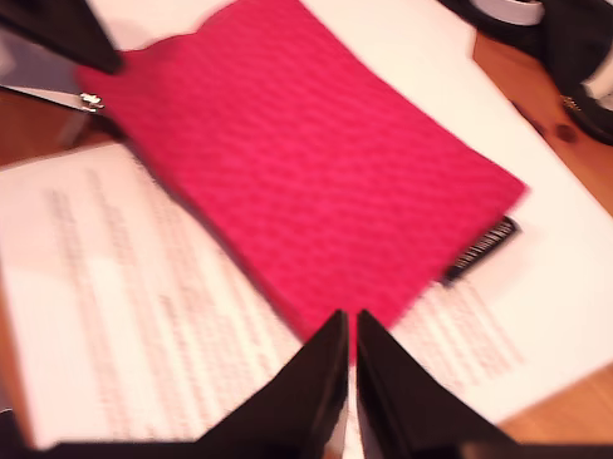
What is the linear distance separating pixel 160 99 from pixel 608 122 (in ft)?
0.865

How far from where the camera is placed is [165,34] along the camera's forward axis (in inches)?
14.11

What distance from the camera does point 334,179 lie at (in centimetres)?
27.1

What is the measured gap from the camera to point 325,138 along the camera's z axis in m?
0.278

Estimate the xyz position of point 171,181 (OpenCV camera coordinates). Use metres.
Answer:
(-0.065, -0.023, 0.279)

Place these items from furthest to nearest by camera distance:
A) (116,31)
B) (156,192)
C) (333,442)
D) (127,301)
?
(116,31)
(156,192)
(127,301)
(333,442)

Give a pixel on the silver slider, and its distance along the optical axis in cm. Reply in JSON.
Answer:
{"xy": [91, 98], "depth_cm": 31.7}

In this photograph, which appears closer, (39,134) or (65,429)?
(65,429)

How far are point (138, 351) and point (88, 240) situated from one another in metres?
0.063

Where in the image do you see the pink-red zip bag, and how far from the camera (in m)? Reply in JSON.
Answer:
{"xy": [297, 168], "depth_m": 0.272}

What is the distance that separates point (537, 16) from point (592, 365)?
23.1 cm

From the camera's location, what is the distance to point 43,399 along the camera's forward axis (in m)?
0.239

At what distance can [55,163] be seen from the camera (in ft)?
0.982

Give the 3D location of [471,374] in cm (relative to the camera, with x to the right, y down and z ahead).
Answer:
(7.5, 6.6, 25.7)

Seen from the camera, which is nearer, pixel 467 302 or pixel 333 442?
pixel 333 442

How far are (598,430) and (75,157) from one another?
284mm

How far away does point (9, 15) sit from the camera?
0.261 m

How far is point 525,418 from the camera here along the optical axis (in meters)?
0.249

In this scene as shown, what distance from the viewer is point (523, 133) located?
34.1 cm
